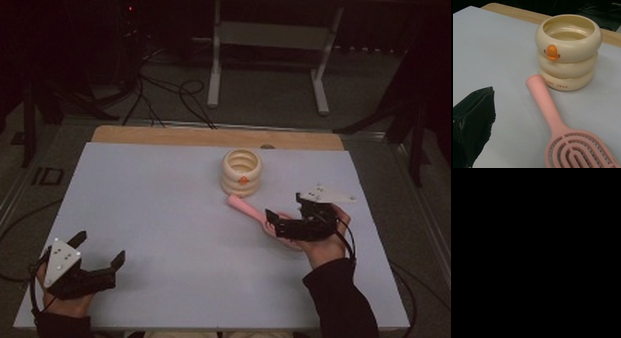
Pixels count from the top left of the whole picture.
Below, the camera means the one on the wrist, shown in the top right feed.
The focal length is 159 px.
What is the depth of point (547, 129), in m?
0.23
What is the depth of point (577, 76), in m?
0.26
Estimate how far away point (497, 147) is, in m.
0.22
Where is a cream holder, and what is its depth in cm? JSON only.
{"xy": [568, 51], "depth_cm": 22.0}
